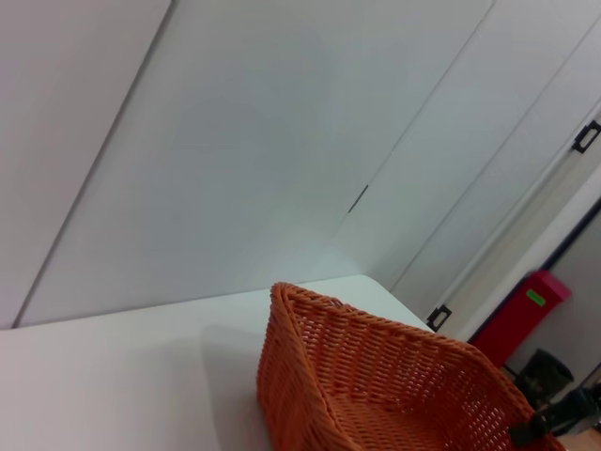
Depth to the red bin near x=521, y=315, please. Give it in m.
3.532 m
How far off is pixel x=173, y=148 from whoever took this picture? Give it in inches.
17.0 in
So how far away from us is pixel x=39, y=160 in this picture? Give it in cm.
35.7 cm
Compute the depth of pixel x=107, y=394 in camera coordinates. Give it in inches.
17.2 in
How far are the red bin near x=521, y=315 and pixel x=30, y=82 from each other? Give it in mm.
3614 mm
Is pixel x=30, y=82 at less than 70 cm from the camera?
yes
